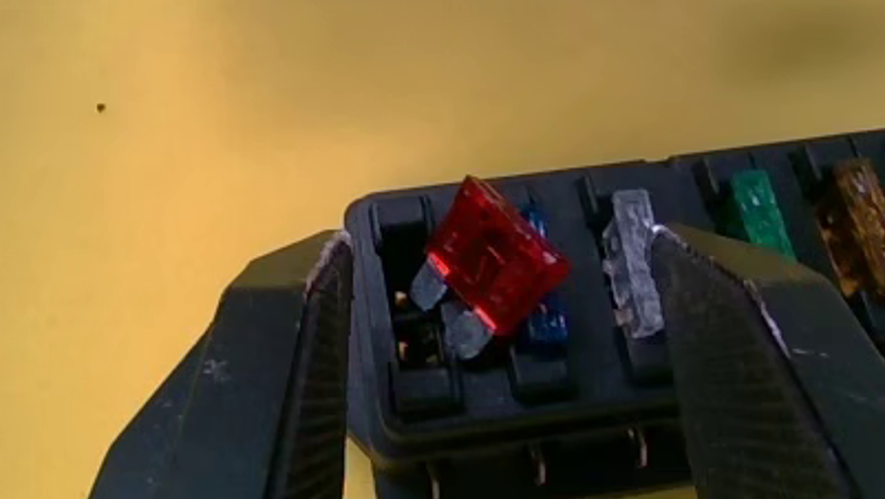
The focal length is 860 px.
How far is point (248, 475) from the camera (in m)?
0.060
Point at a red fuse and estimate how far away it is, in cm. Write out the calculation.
Position in the image: (486, 252)
Edges: (438, 231), (527, 320)
Size in pixels = √((527 − 438)² + (320 − 231)²) = 126 px
Actual size ≈ 1.7 cm
Distance from the camera = focal length × actual size / size in pixels = 860 × 1.7 / 126 = 11.6 cm
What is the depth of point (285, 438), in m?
0.063
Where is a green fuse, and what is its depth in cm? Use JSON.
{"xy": [751, 217], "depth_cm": 12.7}
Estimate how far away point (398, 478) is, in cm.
12.7
